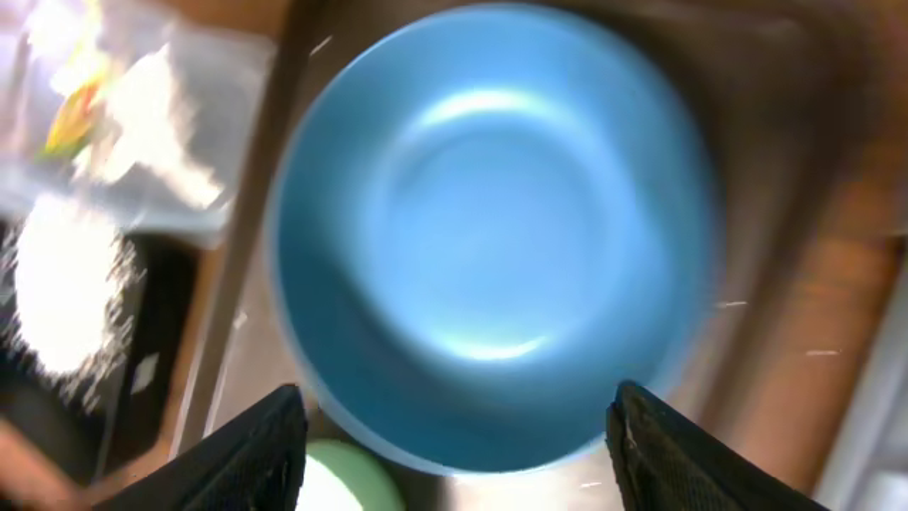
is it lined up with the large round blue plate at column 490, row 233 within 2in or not yes
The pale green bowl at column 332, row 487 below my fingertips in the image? yes
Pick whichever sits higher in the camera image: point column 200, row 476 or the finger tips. the finger tips
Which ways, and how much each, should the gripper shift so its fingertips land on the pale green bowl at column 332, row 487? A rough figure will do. left by 2in, down by 5in, forward by 3in
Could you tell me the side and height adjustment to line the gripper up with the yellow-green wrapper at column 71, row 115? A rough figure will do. left by 11in, up by 1in
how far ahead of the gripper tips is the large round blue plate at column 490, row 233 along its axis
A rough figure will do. 6in
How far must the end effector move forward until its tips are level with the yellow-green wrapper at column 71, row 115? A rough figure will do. 10in
